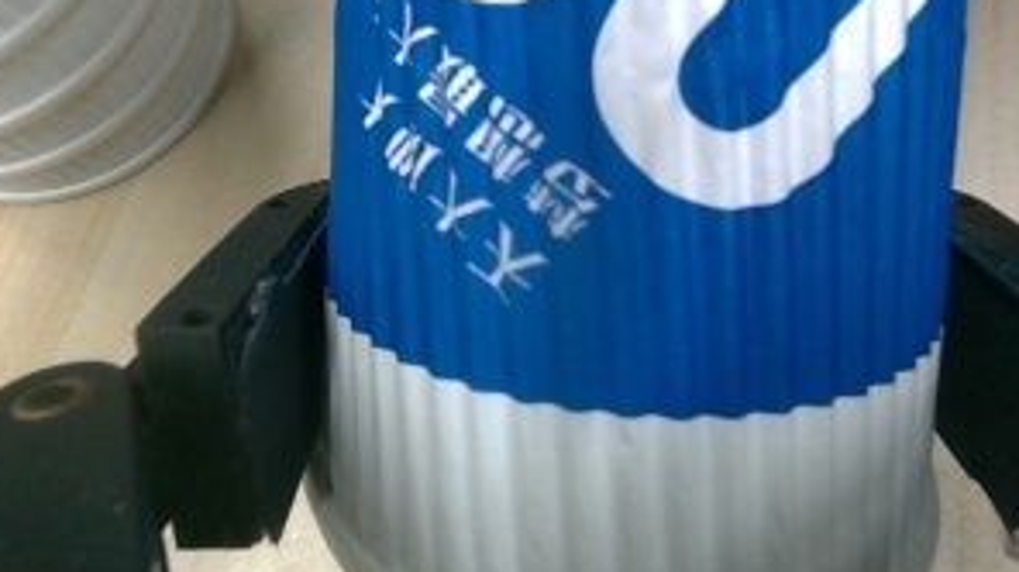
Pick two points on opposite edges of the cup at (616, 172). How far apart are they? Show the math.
True size ≈ 5.1 cm
Edges: (334, 159), (949, 189)
Size in the image = √((949 − 334)² + (189 − 159)²) = 616 px
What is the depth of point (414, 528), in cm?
6.4
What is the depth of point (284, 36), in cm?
17.2
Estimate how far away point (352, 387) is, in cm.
6.6
